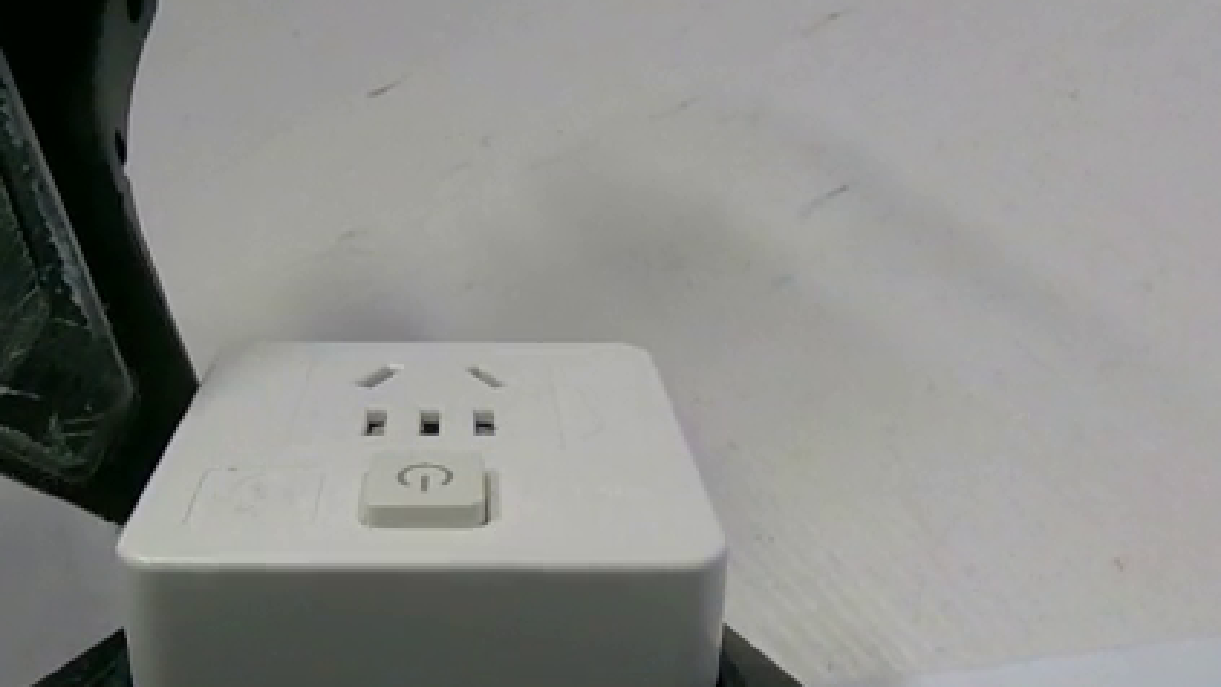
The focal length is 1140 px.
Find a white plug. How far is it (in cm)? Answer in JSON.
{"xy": [428, 570], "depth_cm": 10.1}
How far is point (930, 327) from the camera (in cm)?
24.4
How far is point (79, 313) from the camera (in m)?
0.123
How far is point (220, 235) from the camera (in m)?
0.340
